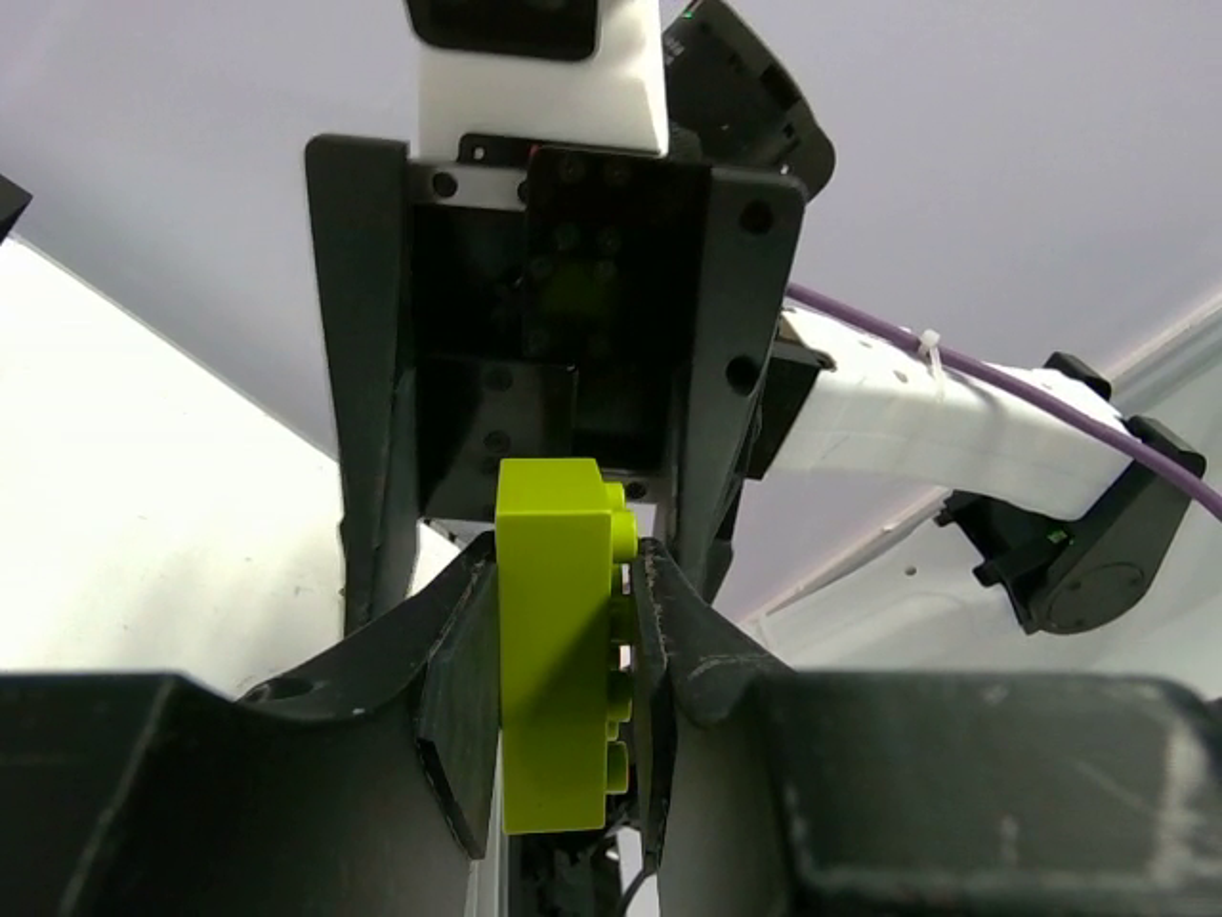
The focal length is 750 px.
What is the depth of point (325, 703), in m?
0.067
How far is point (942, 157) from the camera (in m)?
0.568
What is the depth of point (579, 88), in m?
0.153
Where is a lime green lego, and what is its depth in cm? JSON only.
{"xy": [566, 524], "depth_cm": 12.4}
